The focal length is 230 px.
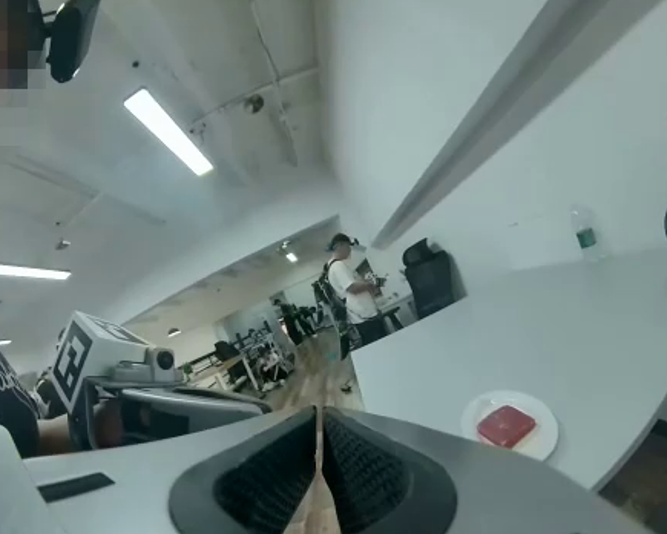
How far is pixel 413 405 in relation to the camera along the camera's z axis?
40.4 cm

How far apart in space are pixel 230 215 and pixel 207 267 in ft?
2.804

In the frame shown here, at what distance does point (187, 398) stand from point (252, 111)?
233.3cm

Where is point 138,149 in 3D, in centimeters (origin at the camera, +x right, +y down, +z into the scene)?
(-200.9, -131.0, 190.2)

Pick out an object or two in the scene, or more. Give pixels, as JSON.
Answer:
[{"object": "plate", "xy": [543, 415]}]

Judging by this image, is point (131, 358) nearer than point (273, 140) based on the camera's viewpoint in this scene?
Yes

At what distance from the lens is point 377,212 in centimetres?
236.9

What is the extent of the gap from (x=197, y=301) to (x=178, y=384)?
4996 mm

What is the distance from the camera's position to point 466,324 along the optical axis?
70.8 centimetres

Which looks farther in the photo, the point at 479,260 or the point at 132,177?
the point at 132,177

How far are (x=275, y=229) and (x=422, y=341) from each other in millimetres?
2904

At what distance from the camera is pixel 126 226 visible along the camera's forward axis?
9.385ft

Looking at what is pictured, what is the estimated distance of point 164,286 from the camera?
314.7 cm

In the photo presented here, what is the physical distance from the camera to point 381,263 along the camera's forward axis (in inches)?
134.39

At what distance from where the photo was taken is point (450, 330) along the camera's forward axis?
0.732 metres

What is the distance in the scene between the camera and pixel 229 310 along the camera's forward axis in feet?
14.353

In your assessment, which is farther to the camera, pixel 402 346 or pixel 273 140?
pixel 273 140

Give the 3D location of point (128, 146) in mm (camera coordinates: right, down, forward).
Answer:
(-2052, -1309, 1783)
